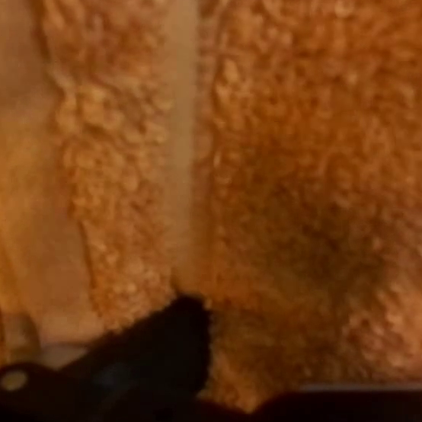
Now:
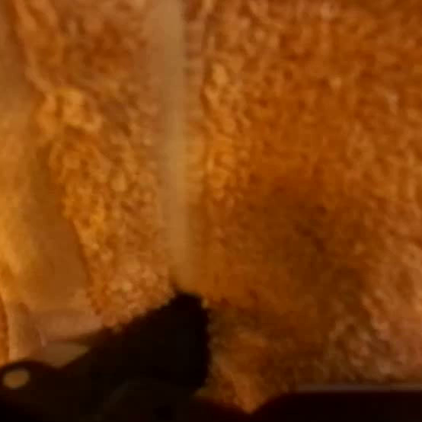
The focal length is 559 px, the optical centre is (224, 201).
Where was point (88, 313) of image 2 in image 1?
moved
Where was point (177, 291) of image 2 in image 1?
moved
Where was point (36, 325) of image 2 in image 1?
moved
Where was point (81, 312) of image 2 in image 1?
moved
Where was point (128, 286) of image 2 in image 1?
moved
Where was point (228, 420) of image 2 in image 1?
on the gripper
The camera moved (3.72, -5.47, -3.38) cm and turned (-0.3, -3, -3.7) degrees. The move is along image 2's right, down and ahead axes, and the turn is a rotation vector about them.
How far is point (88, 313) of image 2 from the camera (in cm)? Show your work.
In image 1: it moved, so can't triangulate
Estimated depth ≈ 11.2 cm
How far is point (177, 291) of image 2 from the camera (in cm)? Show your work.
In image 1: it moved, so can't triangulate
Estimated depth ≈ 11.6 cm
